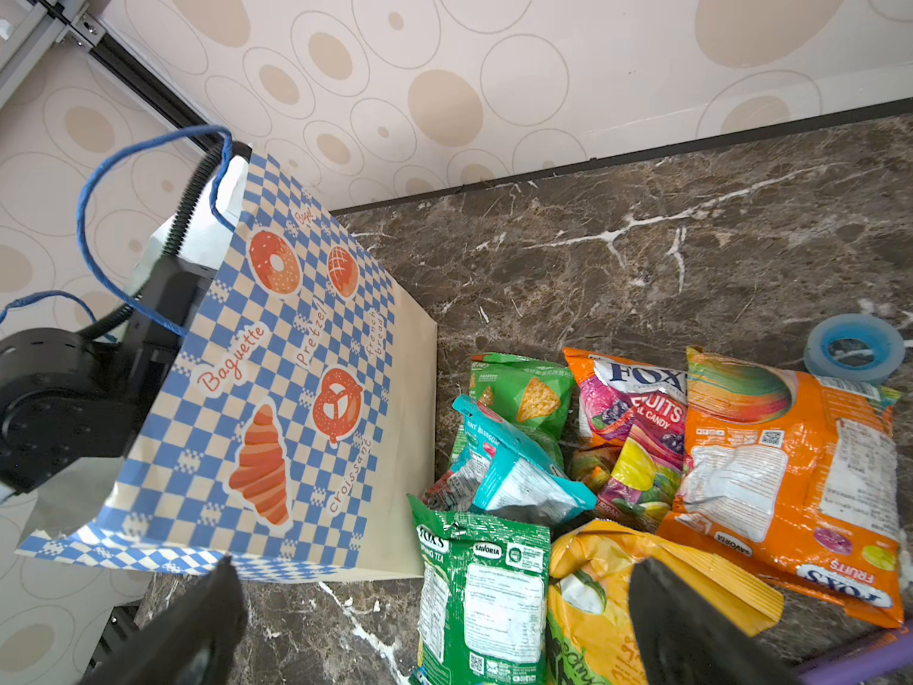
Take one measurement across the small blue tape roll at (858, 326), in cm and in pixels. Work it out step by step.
Actual size: about 4.8 cm
Edge pixels: (850, 379), (860, 314)
Size in the image = sqrt((860 - 850)^2 + (379 - 314)^2) = 66 px
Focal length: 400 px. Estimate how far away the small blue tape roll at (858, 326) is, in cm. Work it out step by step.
Distance = focal length * actual size / size in the image = 400 * 4.8 / 66 = 29.1 cm
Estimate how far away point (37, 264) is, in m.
0.556
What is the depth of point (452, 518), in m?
0.317
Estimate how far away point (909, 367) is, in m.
0.279
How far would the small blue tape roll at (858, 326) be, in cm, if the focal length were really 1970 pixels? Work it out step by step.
Distance = focal length * actual size / size in the image = 1970 * 4.8 / 66 = 143.3 cm
